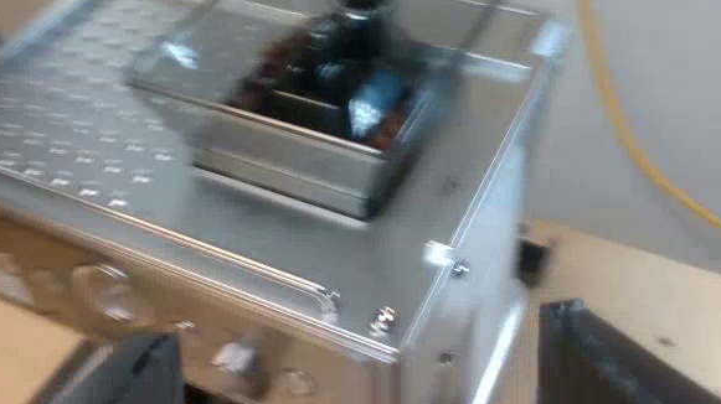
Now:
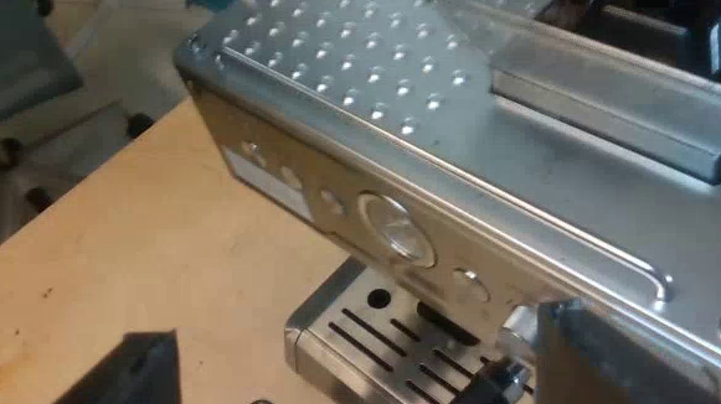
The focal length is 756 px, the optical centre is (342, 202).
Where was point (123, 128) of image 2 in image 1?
out of view
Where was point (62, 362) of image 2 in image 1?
out of view
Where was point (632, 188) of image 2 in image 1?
[307, 232]
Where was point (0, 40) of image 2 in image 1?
out of view
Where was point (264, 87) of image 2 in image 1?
out of view
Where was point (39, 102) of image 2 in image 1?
out of view
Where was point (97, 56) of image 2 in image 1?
out of view
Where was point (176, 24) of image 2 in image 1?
out of view
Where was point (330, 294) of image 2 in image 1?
[61, 388]
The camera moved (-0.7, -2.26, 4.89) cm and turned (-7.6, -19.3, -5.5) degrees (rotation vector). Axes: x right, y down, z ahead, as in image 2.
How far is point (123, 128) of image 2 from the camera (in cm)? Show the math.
Match in image 1: out of view, so can't triangulate
Depth ≈ 206.4 cm
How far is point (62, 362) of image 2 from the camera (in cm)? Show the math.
Match in image 1: out of view, so can't triangulate
Depth ≈ 69.3 cm
